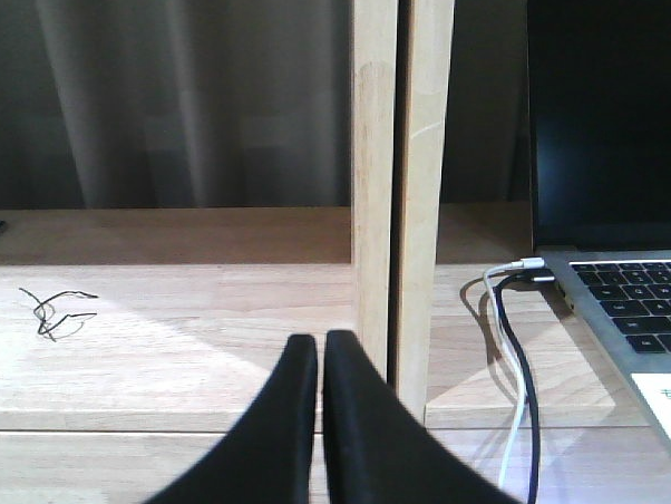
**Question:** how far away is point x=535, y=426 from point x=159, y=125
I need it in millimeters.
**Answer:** about 506 millimeters

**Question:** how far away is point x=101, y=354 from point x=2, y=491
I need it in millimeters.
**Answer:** about 109 millimeters

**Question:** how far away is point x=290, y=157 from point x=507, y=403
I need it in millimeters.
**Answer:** about 407 millimeters

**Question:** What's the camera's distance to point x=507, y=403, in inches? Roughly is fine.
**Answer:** about 13 inches

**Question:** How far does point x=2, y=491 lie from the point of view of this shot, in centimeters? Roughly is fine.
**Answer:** about 37 centimeters

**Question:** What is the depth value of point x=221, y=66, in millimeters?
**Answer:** about 603 millimeters

